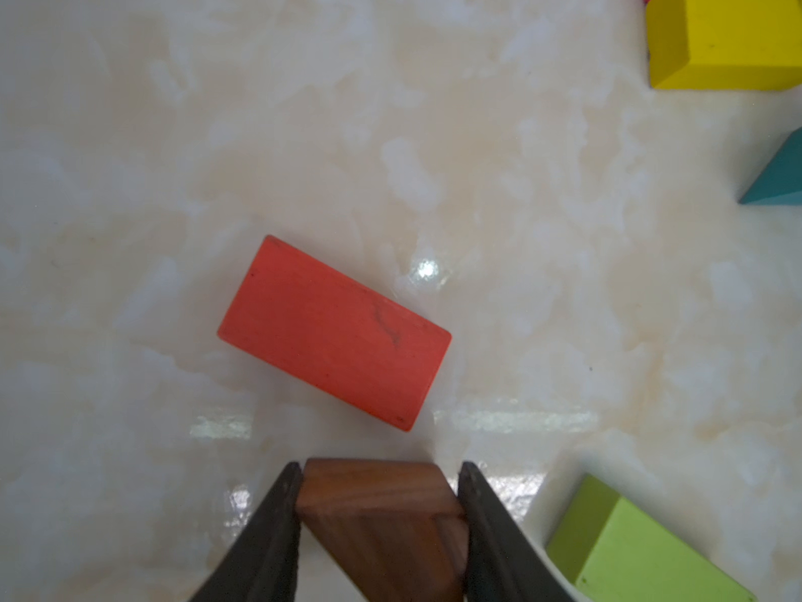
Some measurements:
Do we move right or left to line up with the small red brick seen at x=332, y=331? Left.
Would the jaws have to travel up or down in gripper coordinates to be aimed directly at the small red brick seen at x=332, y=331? It's up.
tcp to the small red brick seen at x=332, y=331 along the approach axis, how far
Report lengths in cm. 1.7 centimetres more.
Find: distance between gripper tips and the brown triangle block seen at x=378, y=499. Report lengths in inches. Distance is 0.7 inches.
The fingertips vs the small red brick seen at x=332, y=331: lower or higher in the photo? The fingertips are lower in the photo.
